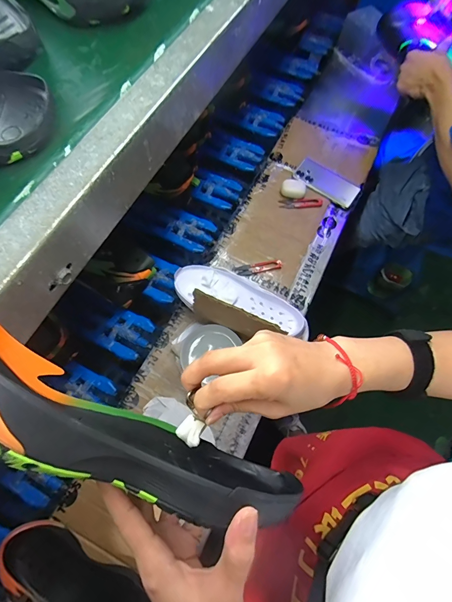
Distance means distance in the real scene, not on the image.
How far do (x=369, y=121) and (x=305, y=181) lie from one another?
38.9 cm

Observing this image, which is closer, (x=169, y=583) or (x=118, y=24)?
(x=169, y=583)

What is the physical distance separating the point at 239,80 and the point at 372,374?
0.86m

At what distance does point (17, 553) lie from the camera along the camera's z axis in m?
0.47

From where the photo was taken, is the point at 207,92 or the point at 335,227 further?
the point at 335,227

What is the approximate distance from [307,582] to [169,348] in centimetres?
39.5

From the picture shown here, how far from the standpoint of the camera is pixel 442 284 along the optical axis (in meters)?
1.43

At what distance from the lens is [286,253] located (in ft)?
2.34

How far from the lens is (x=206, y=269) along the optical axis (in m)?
0.61

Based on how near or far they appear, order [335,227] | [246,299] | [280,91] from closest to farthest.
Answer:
[246,299]
[335,227]
[280,91]

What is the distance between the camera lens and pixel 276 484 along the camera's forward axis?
280mm

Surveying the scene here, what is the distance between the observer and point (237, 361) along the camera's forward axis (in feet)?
0.83

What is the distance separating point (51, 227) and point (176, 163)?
45.0 centimetres

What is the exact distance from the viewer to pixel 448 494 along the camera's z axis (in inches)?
9.19

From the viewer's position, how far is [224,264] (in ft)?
2.28

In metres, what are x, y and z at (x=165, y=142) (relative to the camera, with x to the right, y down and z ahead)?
(-0.074, -0.193, 0.394)

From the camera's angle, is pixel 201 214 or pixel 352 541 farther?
pixel 201 214

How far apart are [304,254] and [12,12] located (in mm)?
589

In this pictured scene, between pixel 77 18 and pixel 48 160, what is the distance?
0.684ft

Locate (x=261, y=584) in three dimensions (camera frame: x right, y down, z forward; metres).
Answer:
(0.044, 0.358, 0.408)

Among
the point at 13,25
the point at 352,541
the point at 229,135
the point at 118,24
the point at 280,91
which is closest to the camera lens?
the point at 352,541

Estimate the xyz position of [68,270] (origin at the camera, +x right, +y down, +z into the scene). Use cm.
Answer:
(-15.7, -3.0, 32.3)

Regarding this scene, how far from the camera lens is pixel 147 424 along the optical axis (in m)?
0.28
